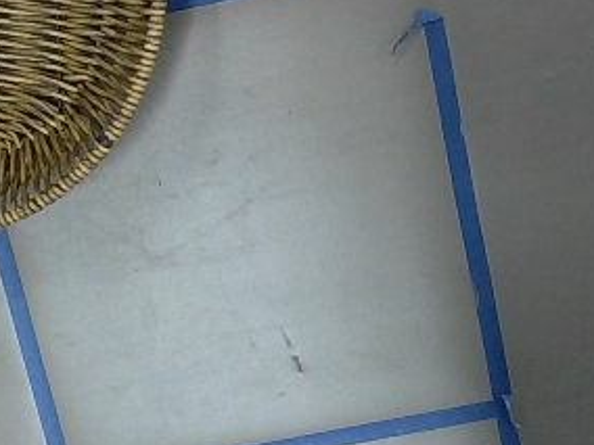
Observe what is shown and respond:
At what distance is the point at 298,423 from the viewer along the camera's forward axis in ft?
1.687

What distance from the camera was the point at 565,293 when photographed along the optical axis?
1.615ft

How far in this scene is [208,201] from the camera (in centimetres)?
49.4

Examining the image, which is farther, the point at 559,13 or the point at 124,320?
the point at 124,320

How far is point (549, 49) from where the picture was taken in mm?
470

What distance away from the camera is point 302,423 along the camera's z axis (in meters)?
0.514

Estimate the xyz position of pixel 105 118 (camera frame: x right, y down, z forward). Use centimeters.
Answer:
(-8.9, -4.9, 45.8)

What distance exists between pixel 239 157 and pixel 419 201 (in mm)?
92

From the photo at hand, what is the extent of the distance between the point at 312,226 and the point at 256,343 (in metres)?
0.069

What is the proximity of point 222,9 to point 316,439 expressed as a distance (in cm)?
22.7

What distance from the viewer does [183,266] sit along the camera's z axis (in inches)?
19.73

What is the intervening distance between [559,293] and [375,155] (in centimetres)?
11.7

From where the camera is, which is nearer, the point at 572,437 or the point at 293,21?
the point at 293,21

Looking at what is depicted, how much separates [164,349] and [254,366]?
0.048 metres

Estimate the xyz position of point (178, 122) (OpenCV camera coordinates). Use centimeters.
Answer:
(-5.8, -5.0, 48.7)

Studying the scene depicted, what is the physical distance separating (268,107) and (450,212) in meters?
0.104

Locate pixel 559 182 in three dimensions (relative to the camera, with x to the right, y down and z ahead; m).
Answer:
(0.129, -0.020, 0.482)

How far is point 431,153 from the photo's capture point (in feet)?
1.584

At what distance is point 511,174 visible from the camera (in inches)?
18.99

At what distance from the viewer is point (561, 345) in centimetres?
49.7

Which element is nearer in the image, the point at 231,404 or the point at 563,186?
the point at 563,186
